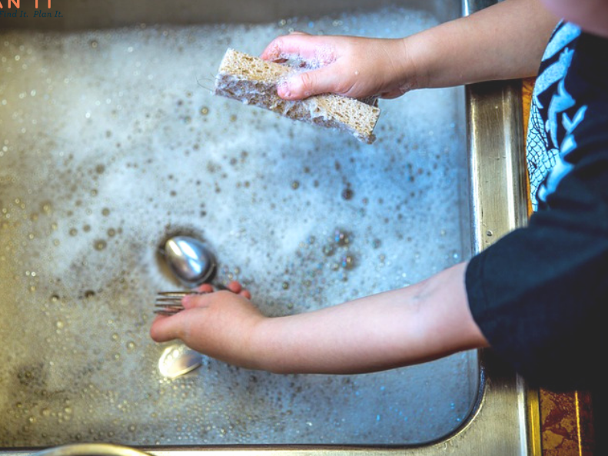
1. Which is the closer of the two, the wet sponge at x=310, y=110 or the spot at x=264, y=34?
wet sponge at x=310, y=110
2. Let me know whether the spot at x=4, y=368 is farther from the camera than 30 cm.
Yep.
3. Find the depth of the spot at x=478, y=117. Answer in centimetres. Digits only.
67.3
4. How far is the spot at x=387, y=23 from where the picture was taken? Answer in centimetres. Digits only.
76.1
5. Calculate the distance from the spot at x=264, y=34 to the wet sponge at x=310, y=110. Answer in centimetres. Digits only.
14.6
